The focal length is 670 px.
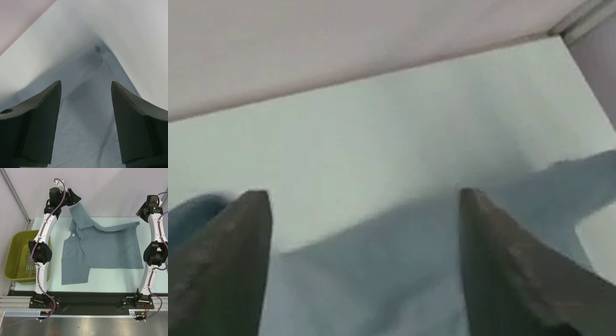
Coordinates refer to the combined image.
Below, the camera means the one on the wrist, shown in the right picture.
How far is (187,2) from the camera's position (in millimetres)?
353

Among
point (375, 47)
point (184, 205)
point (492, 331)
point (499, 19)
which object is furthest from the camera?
point (499, 19)

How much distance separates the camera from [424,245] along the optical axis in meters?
0.585

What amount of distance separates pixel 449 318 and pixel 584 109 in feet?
1.180

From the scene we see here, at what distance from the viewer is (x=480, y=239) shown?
0.121 m

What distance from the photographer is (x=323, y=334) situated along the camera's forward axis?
1.626ft

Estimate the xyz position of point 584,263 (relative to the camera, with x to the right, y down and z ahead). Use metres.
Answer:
(0.196, 0.097, 0.692)

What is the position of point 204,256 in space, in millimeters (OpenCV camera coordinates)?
(-29, 14, 103)

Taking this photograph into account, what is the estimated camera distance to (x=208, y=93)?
1.597 ft

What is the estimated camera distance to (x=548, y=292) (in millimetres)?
90

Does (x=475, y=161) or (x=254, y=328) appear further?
(x=475, y=161)

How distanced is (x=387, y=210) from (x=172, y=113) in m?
0.197

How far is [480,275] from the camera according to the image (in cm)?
12.1

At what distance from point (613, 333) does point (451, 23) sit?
568mm

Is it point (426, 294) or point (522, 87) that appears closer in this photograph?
point (426, 294)

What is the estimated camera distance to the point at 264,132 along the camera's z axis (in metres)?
0.539

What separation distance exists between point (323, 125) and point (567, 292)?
0.495 meters

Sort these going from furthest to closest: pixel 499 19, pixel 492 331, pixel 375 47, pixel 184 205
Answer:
pixel 499 19
pixel 375 47
pixel 184 205
pixel 492 331

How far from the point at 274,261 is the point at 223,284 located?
40.7 cm

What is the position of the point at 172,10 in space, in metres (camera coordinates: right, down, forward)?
(-0.120, -0.085, 0.353)

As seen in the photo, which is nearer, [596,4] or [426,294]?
[426,294]

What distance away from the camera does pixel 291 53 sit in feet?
1.622

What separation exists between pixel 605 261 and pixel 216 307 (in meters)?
0.668
